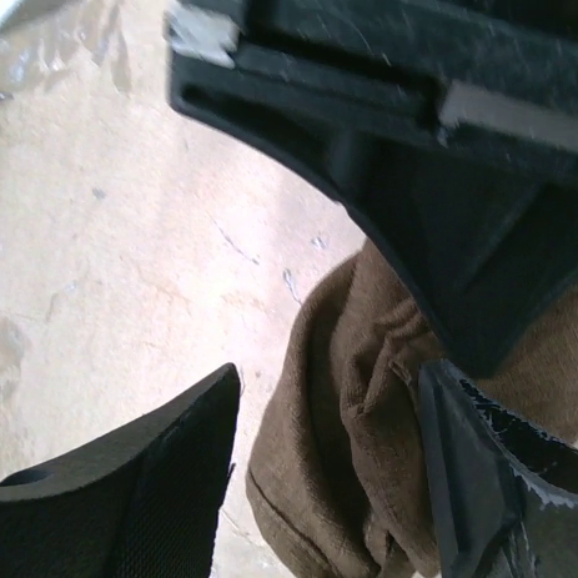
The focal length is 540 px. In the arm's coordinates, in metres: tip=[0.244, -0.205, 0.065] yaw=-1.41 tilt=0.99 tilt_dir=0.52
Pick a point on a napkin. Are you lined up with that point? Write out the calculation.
Napkin: pixel (327, 416)
Spot straight below the gripper: (381, 367)
Gap right in the picture ≈ -0.021 m
Gap up in the picture ≈ -0.018 m
Picture right, in the arm's axes = (cos(yaw), sin(yaw)) = (cos(-1.41), sin(-1.41)) = (0.160, -0.987)
Picture up, in the arm's axes = (-sin(yaw), cos(yaw)) = (0.987, 0.160)
Move = gap right × picture right + gap up × picture up = -0.021 × (0.160, -0.987) + (-0.018) × (0.987, 0.160) = (-0.021, 0.018) m
Target = tip + move = (0.244, -0.205) + (-0.021, 0.018) = (0.223, -0.187) m
Length of the move = √((-0.021)² + 0.018²) = 0.028 m
Lined up (within 0.02 m)? 0.028 ≥ 0.02, so no
